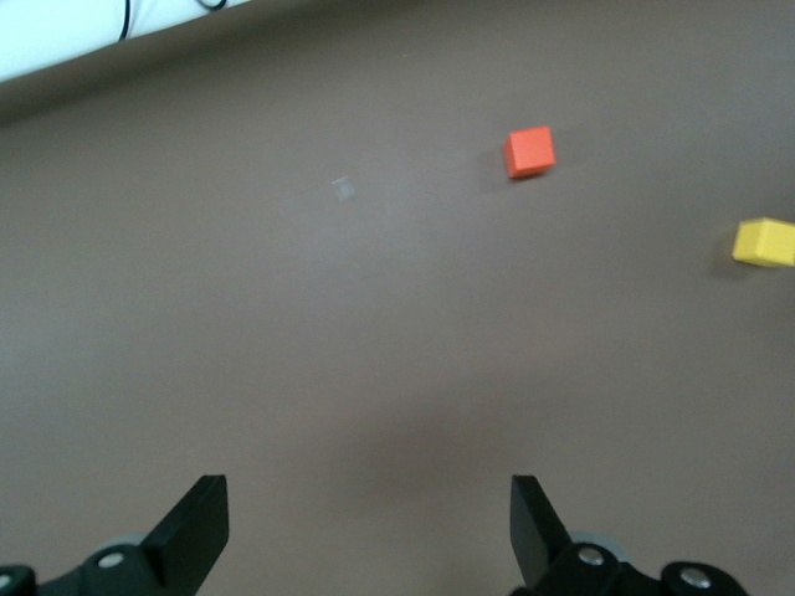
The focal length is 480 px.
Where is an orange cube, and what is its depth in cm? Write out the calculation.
Location: (529, 152)
Edges: (503, 157), (553, 148)
Apparent size = sqrt((553 - 503)^2 + (157 - 148)^2) = 51 px
Real size ≈ 6.3 cm
Distance from the camera = focal length * real size / apparent size = 480 * 6.3 / 51 = 59.3 cm
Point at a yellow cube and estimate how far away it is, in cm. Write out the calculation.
Location: (763, 241)
Edges: (763, 217), (763, 266)
Apparent size = 266 - 217 = 49 px
Real size ≈ 6.4 cm
Distance from the camera = focal length * real size / apparent size = 480 * 6.4 / 49 = 62.7 cm
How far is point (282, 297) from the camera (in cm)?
66.1
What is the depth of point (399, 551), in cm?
68.2
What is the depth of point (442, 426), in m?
0.671
